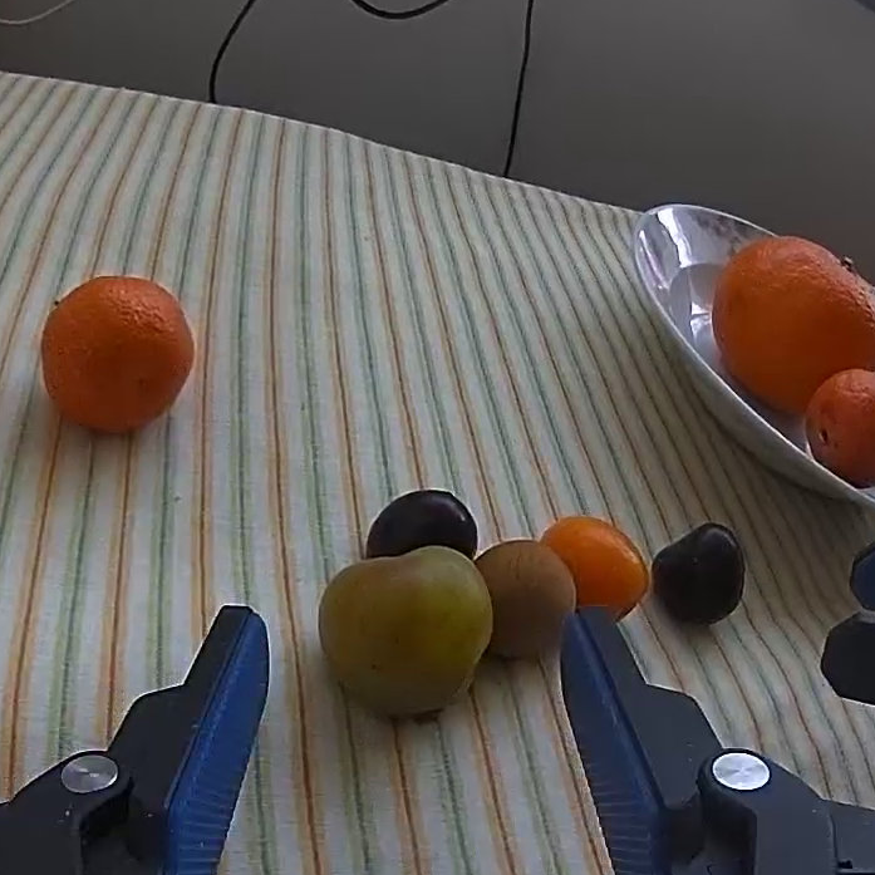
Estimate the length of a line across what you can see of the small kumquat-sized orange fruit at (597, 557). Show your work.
True size ≈ 2.7 cm
Endpoints: (572, 516), (630, 611)
Size in the image = √((630 − 572)² + (611 − 516)²) = 111 px
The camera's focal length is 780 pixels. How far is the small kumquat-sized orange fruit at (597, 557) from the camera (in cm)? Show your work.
Distance from the camera = focal length × true size ÷ size in the image = 780 × 2.7 ÷ 111 = 19.0 cm
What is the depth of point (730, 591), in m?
0.19
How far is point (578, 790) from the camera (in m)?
0.15
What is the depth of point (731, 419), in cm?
23.6
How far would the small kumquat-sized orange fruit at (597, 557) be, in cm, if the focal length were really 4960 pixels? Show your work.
Distance from the camera = focal length × true size ÷ size in the image = 4960 × 2.7 ÷ 111 = 120.6 cm
